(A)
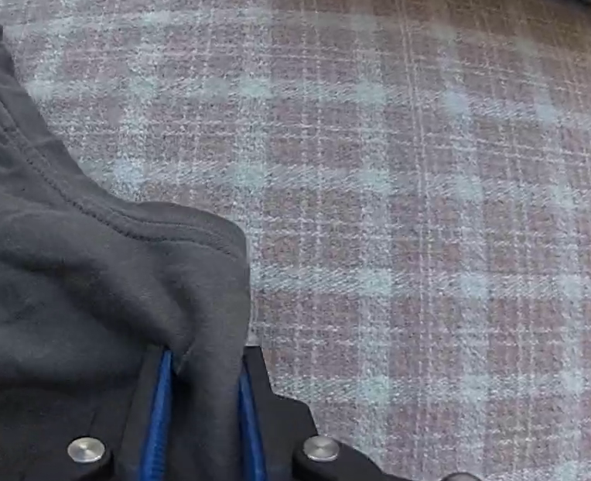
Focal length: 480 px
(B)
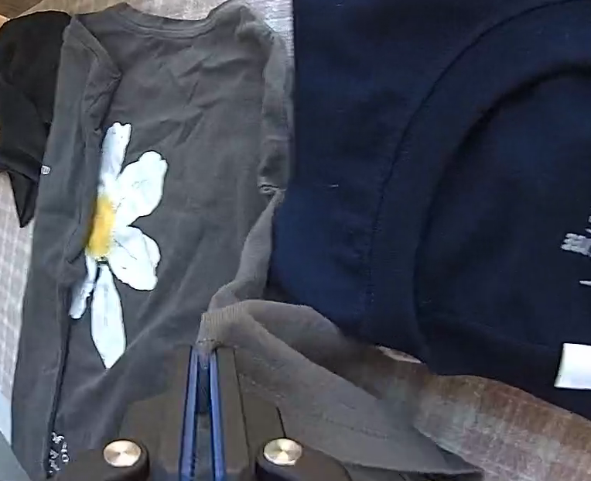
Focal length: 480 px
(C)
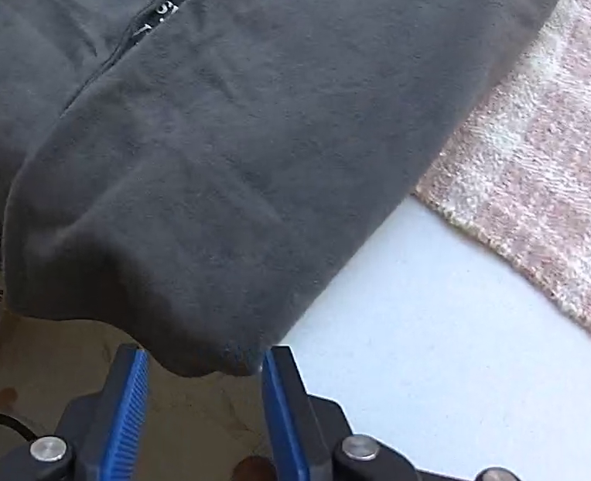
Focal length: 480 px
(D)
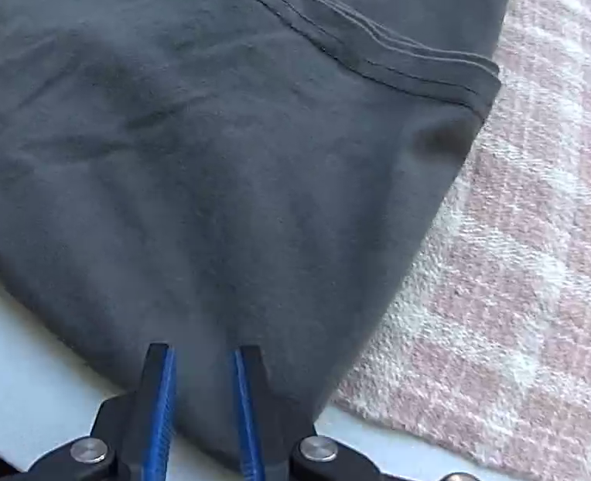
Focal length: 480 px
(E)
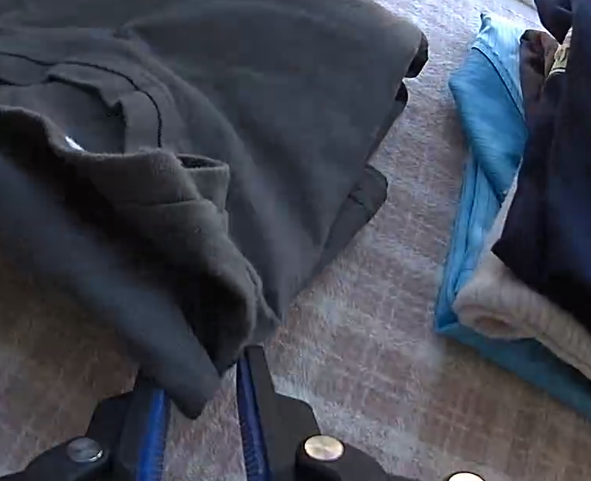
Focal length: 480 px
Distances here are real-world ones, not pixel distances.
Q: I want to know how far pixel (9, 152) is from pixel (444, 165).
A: 7.6 inches
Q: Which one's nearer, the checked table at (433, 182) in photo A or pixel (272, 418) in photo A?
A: Pixel (272, 418) in photo A
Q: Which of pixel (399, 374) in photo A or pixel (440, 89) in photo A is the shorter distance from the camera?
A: Pixel (399, 374) in photo A
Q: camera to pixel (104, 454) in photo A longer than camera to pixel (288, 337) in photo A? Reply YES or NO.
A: NO
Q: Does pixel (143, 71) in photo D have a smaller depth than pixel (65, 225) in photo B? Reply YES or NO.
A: YES
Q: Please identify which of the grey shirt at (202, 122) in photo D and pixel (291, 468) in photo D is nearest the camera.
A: Pixel (291, 468) in photo D
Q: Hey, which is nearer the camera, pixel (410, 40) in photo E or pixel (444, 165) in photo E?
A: Pixel (410, 40) in photo E
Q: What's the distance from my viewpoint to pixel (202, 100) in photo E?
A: 5.4 inches
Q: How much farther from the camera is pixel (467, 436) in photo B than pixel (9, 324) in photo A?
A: 3.2 inches
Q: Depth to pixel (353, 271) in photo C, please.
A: 5.4 inches
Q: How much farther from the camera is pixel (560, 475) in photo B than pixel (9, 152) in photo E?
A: 2.9 inches
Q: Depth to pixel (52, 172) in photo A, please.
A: 6.0 inches
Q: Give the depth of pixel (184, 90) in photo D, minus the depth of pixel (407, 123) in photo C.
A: 0.8 inches
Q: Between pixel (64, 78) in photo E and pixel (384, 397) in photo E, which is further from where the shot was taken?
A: Pixel (384, 397) in photo E
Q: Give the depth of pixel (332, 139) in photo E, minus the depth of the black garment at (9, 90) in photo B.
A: -13.2 inches
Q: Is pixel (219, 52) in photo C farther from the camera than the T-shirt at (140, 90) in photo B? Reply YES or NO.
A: NO
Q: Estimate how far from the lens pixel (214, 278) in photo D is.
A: 5.5 inches
